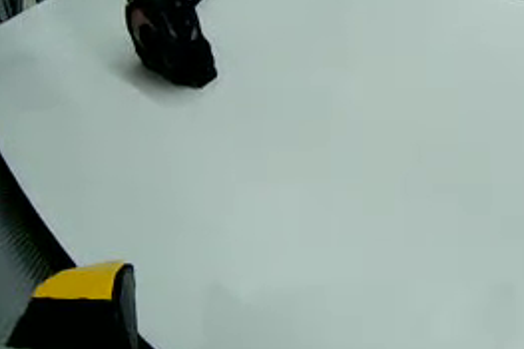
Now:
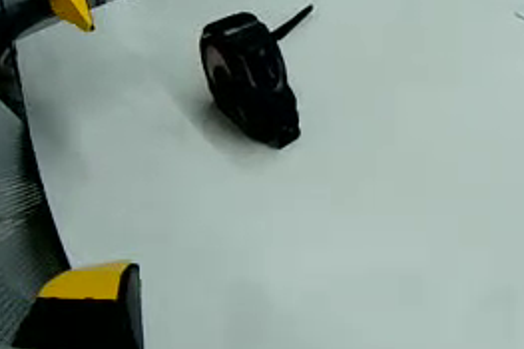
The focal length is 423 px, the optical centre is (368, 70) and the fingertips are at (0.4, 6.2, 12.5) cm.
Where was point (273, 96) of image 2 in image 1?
[192, 43]
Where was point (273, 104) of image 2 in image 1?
[192, 49]
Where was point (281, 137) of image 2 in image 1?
[201, 78]
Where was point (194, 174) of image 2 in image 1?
[127, 126]
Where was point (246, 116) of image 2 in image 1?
[169, 63]
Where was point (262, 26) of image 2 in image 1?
out of view
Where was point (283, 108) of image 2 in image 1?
[201, 52]
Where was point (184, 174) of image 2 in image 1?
[118, 128]
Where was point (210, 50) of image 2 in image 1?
[134, 13]
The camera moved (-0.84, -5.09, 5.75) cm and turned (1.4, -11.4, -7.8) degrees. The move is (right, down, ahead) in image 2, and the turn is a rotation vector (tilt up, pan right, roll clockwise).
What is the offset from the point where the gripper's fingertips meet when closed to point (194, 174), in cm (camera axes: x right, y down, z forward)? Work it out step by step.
Match in image 1: (127, 126)
Lens distortion: too large to triangulate
Depth ≈ 29.0 cm
Right of the camera ≈ -13.0 cm
Down from the camera ≈ 7.8 cm
From the fingertips = (right, down, depth) − fingertips = (-13.0, 7.8, 29.0) − (0.4, 6.2, 12.5) = (-13.4, 1.6, 16.5) cm
If I closed now, would that point be between the fingertips? no
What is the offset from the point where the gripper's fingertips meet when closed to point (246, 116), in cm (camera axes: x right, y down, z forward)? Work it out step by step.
Match in image 1: (169, 63)
Lens distortion: too large to triangulate
Depth ≈ 31.7 cm
Right of the camera ≈ -9.5 cm
Down from the camera ≈ 3.6 cm
From the fingertips = (right, down, depth) − fingertips = (-9.5, 3.6, 31.7) − (0.4, 6.2, 12.5) = (-9.9, -2.6, 19.2) cm
If I closed now, would that point be between the fingertips? no
